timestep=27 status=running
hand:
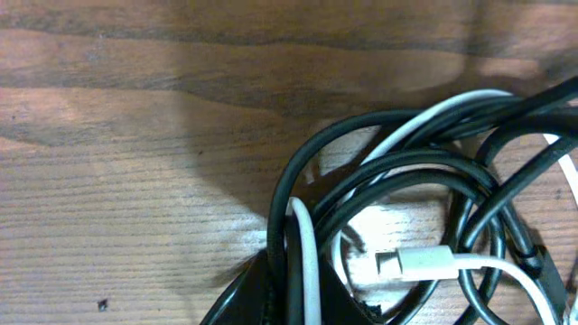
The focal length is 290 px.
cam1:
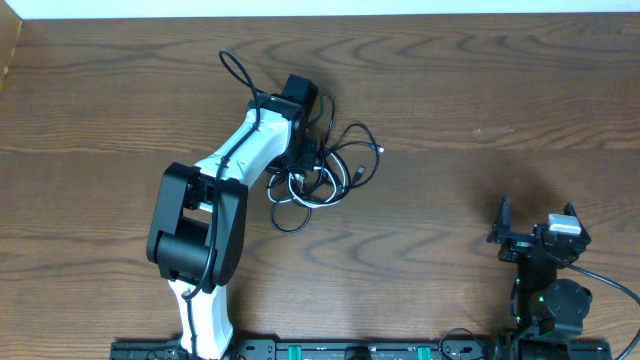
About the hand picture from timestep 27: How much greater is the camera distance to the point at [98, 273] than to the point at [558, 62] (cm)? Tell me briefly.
The gap is 3.4 cm.
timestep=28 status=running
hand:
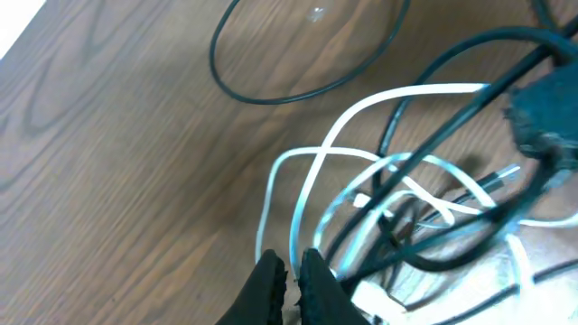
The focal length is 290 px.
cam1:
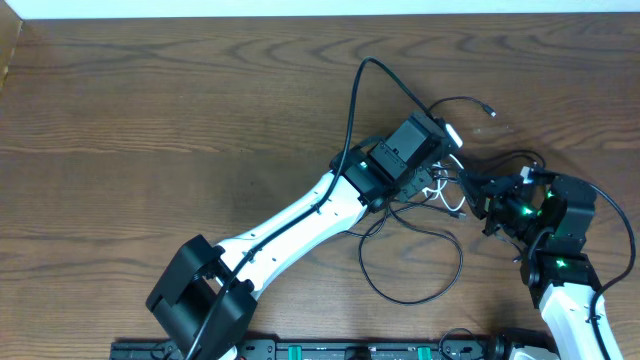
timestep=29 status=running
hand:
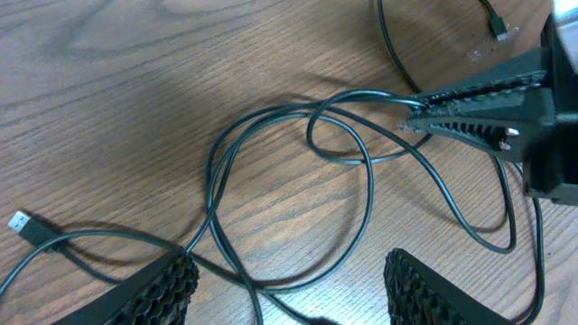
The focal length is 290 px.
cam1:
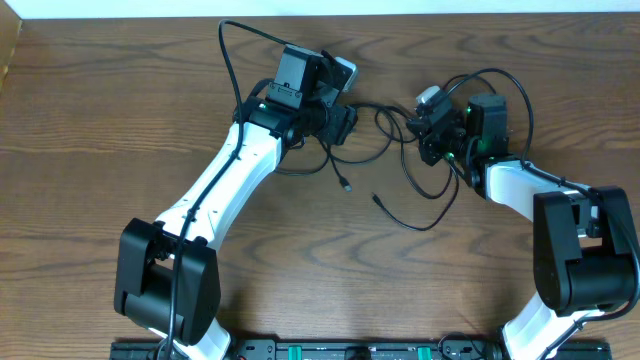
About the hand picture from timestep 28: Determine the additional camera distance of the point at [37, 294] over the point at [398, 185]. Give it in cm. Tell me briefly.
About 4.6 cm further away.
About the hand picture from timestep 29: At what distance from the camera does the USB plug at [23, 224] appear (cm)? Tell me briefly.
The USB plug at [23, 224] sits about 21.5 cm away.
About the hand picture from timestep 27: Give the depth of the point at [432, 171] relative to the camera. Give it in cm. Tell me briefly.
It's about 9.3 cm away.
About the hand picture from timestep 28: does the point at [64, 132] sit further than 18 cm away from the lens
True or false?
True.
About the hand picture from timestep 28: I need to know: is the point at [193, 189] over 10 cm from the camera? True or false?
True.
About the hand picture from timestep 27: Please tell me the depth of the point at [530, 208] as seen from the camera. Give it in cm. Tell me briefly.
Estimated at 10.6 cm.
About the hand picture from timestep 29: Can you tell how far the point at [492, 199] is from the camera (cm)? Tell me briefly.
Its depth is about 27.8 cm.
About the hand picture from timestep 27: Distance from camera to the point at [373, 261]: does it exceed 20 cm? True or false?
False.
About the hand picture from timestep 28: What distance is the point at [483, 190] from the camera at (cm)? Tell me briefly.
Close to 21.6 cm.
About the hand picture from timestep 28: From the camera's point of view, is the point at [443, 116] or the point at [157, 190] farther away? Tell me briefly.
The more distant is the point at [157, 190].
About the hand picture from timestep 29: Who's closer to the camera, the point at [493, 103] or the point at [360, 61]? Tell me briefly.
the point at [493, 103]
